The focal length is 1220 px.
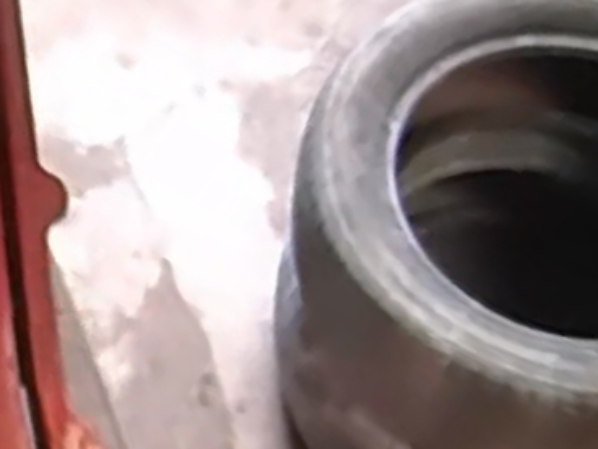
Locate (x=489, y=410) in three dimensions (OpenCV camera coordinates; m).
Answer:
(0.170, 0.165, 1.075)

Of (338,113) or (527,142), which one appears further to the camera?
(527,142)

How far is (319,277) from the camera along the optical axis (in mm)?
1161

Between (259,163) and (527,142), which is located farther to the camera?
(259,163)

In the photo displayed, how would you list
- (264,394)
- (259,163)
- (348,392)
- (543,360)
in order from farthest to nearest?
(259,163)
(264,394)
(348,392)
(543,360)

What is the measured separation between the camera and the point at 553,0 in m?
1.308

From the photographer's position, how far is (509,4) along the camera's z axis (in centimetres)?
129.6

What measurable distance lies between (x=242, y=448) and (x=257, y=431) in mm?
26

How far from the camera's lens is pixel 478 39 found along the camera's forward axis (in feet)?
4.198

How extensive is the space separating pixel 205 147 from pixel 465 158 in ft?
1.142

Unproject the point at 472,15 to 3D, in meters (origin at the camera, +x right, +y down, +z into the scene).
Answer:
(0.179, -0.216, 1.276)

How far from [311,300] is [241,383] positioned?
252mm

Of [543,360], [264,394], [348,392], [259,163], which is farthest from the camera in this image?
[259,163]

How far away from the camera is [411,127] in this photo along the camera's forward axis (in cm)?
152.2

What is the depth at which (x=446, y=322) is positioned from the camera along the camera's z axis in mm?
1058

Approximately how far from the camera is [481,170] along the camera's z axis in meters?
1.497

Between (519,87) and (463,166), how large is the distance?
0.126 meters

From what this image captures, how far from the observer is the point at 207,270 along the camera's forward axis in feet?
4.952

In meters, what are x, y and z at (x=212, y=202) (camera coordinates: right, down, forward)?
(-0.112, -0.028, 1.571)

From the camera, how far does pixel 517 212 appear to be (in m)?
1.491

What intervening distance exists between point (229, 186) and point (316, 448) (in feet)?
1.379

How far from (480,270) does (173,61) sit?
0.541 metres

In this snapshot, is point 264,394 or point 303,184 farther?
point 264,394
